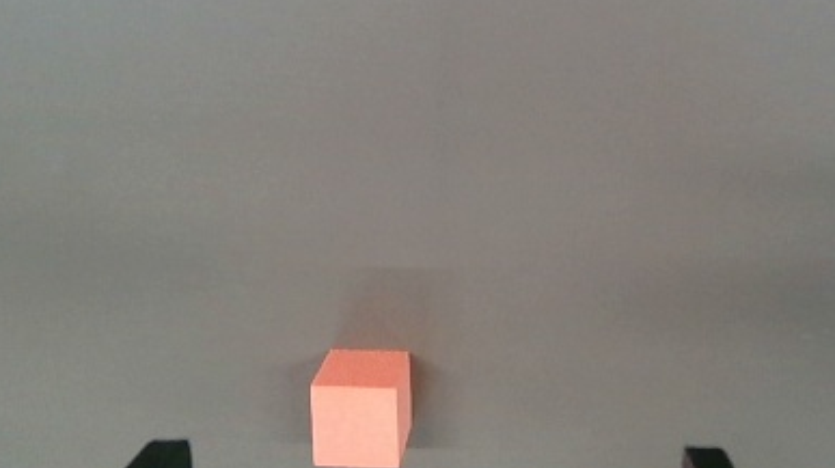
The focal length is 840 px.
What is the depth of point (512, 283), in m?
0.611
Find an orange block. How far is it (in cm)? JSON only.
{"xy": [361, 387], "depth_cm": 57.6}
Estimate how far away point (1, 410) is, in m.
0.651
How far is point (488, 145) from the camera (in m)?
0.587
